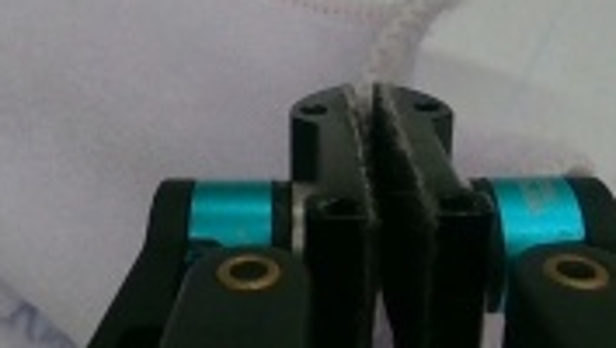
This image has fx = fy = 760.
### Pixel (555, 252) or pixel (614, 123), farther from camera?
Pixel (614, 123)

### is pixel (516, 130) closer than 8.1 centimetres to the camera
No

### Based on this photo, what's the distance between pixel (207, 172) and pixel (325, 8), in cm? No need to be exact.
5 centimetres

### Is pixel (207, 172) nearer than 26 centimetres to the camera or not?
Yes

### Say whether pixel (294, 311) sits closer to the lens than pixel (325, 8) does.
Yes

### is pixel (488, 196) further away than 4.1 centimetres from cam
Yes

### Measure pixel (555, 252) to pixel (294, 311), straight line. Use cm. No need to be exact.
3 centimetres

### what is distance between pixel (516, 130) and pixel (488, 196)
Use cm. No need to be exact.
7 centimetres

